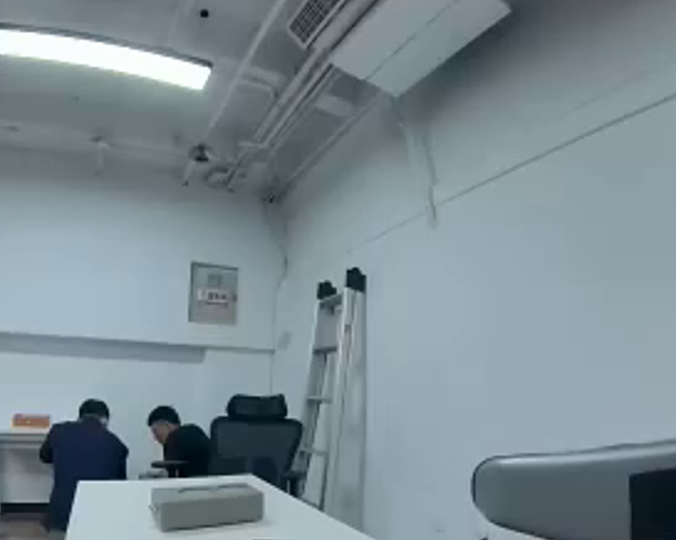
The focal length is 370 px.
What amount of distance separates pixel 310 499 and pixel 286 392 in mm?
1027

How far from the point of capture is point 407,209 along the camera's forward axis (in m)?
2.549

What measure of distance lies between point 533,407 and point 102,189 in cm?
353.3

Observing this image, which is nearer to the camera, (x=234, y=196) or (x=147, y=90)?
(x=147, y=90)

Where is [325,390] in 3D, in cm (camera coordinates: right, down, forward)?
(-7.3, 88.1, 268.5)

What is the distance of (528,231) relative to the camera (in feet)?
6.088

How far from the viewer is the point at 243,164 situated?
3.428m

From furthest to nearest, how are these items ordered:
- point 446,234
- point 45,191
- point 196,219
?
point 196,219
point 45,191
point 446,234

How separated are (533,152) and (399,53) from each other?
911 millimetres

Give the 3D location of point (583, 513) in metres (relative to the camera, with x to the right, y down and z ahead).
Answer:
(0.071, 0.061, 0.083)

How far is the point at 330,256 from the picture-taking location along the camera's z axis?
314.6 centimetres

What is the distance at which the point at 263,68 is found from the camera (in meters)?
2.573

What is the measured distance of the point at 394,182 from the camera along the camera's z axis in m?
2.698

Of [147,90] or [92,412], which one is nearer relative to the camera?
[92,412]

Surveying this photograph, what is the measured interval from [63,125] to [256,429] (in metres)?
2.764

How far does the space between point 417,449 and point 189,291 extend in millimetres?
2302

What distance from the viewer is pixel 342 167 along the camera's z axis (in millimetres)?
3239

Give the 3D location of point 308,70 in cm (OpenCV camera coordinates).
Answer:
(-15.6, -136.0, 251.9)

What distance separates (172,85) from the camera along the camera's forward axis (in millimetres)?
2702

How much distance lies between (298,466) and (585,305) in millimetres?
2007

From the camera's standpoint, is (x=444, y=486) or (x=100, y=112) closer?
(x=444, y=486)

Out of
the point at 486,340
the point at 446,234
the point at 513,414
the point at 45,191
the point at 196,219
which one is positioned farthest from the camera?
the point at 196,219

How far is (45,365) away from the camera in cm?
233.6
